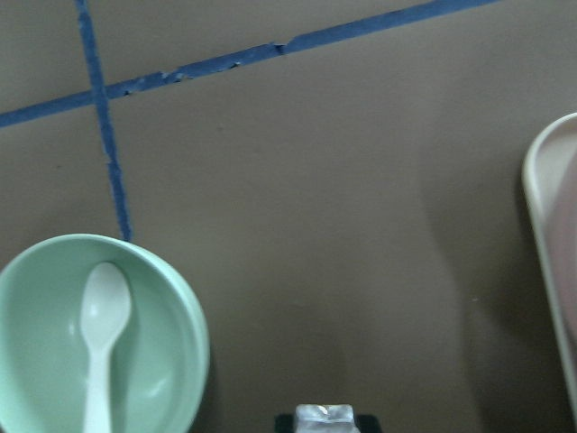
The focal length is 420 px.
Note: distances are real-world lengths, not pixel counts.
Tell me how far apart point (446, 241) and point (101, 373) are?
0.224 meters

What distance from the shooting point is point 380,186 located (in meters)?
0.264

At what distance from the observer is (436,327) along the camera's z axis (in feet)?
0.853

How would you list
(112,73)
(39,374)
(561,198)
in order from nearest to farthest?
(561,198)
(39,374)
(112,73)

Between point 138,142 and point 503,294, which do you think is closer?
point 503,294

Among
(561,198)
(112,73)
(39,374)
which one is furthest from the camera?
(112,73)

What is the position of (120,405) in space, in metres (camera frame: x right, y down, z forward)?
(-0.110, 0.124, 0.271)

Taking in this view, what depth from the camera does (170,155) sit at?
0.928ft

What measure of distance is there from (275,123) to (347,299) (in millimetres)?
123

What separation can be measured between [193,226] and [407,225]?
0.140 m

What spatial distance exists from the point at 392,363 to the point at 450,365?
0.035m

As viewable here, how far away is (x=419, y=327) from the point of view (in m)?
0.261

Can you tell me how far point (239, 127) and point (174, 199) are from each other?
66 mm

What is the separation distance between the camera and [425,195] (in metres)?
0.261

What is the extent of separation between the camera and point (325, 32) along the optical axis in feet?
0.880

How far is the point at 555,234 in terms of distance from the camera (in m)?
0.239

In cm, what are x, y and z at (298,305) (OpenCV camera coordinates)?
(0.6, 5.9, 27.2)

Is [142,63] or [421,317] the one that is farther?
[142,63]

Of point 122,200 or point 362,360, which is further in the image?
point 122,200

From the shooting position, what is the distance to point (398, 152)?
26.3 cm

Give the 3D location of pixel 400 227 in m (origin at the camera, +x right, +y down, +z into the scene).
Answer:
(0.070, 0.008, 0.263)

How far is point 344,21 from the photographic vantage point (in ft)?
0.875
